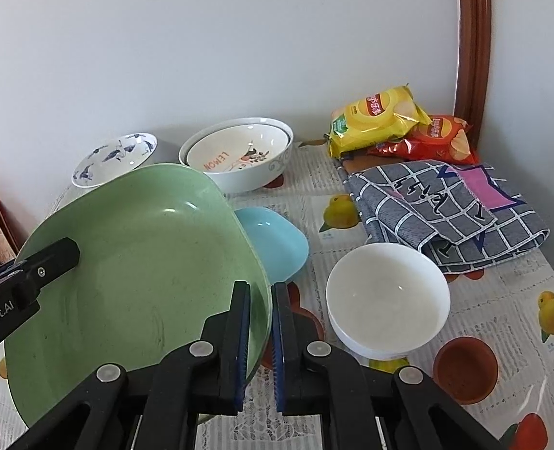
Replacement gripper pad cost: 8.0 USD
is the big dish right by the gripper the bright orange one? No, the big dish by the gripper is pale green, not orange.
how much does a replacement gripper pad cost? A replacement gripper pad costs 8.0 USD.
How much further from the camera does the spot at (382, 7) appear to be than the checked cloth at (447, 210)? approx. 76 mm
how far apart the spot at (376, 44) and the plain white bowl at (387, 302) approx. 494 mm
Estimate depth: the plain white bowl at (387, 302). approx. 295 mm
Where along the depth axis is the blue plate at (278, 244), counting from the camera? approx. 389 mm
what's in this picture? A gripper with black fingers is at a table with a patterned covering, with a big green dish close to the camera and bowls, snack-style bags and a folded dark cloth around it.
